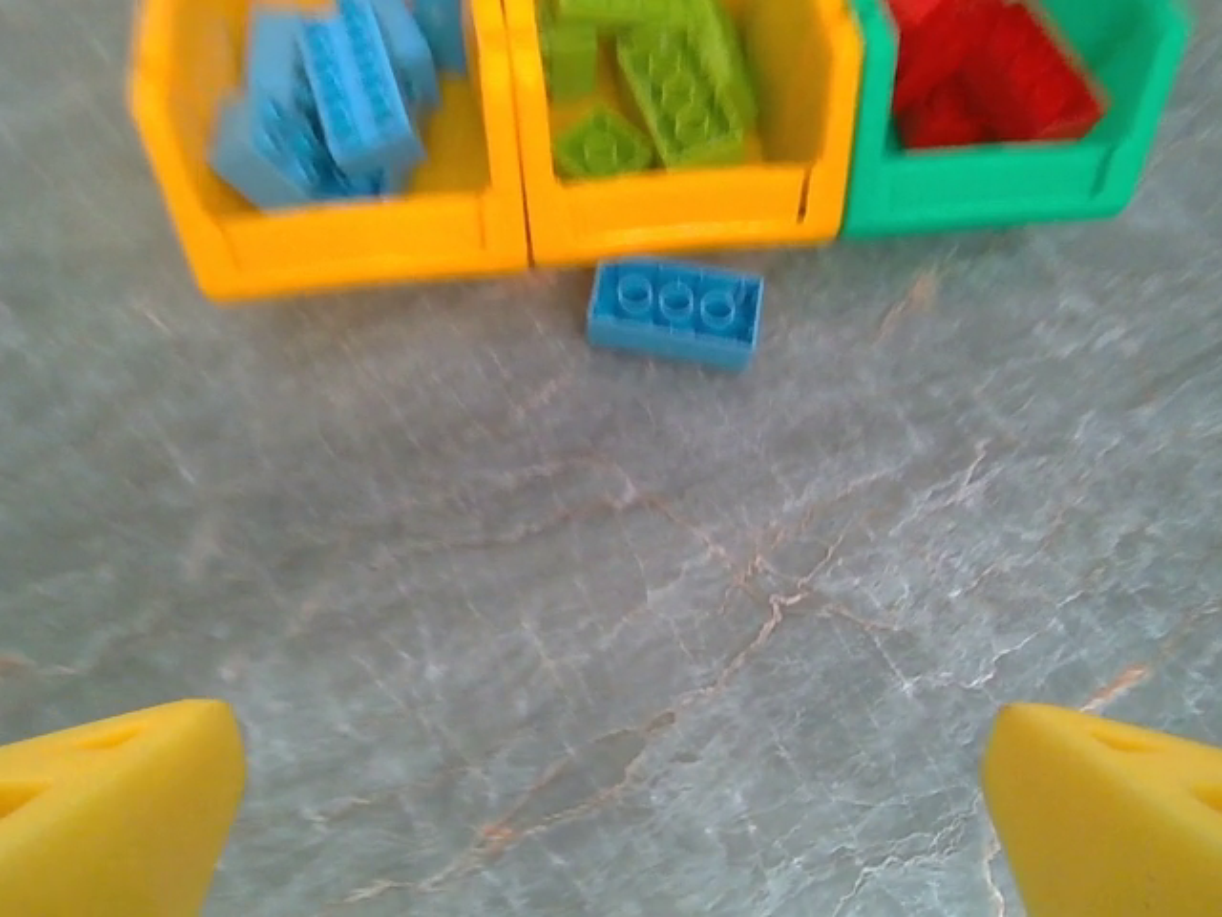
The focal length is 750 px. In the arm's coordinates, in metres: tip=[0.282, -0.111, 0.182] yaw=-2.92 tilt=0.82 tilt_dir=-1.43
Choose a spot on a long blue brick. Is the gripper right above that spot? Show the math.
Long blue brick: pixel (405, 39)
Spot straight below the gripper: (573, 742)
Error right in the picture: about -0.072 m
Error up in the picture: about 0.267 m
Picture right, in the arm's axes = (cos(yaw), sin(yaw)) = (cos(-2.92), sin(-2.92)) = (-0.976, -0.220)
Picture up, in the arm's axes = (-sin(yaw), cos(yaw)) = (0.220, -0.976)
Move = error right * picture right + error up * picture up = -0.072 * (-0.976, -0.220) + 0.267 * (0.220, -0.976) = (0.129, -0.245) m
Target = tip + move = (0.282, -0.111) + (0.129, -0.245) = (0.411, -0.356) m
Distance to move = sqrt(0.129^2 + (-0.245)^2) = 0.277 m
Lined up (within 0.02 m)? 0.277 >= 0.02, so no
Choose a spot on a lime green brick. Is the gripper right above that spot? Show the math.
Lime green brick: pixel (600, 148)
Spot straight below the gripper: (573, 742)
Error right in the picture: about 0.008 m
Error up in the picture: about 0.225 m
Picture right, in the arm's axes = (cos(yaw), sin(yaw)) = (cos(-2.92), sin(-2.92)) = (-0.976, -0.220)
Picture up, in the arm's axes = (-sin(yaw), cos(yaw)) = (0.220, -0.976)
Move = error right * picture right + error up * picture up = 0.008 * (-0.976, -0.220) + 0.225 * (0.220, -0.976) = (0.042, -0.221) m
Target = tip + move = (0.282, -0.111) + (0.042, -0.221) = (0.324, -0.332) m
Distance to move = sqrt(0.042^2 + (-0.221)^2) = 0.225 m
Lined up (within 0.02 m)? 0.225 >= 0.02, so no
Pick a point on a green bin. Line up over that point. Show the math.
Green bin: pixel (1131, 42)
Spot straight below the gripper: (573, 742)
Error right in the picture: about 0.210 m
Error up in the picture: about 0.250 m
Picture right, in the arm's axes = (cos(yaw), sin(yaw)) = (cos(-2.92), sin(-2.92)) = (-0.976, -0.220)
Picture up, in the arm's axes = (-sin(yaw), cos(yaw)) = (0.220, -0.976)
Move = error right * picture right + error up * picture up = 0.210 * (-0.976, -0.220) + 0.250 * (0.220, -0.976) = (-0.150, -0.290) m
Target = tip + move = (0.282, -0.111) + (-0.150, -0.290) = (0.132, -0.401) m
Distance to move = sqrt((-0.150)^2 + (-0.290)^2) = 0.326 m
Lined up before moving (within 0.02 m)? 0.326 >= 0.02, so no
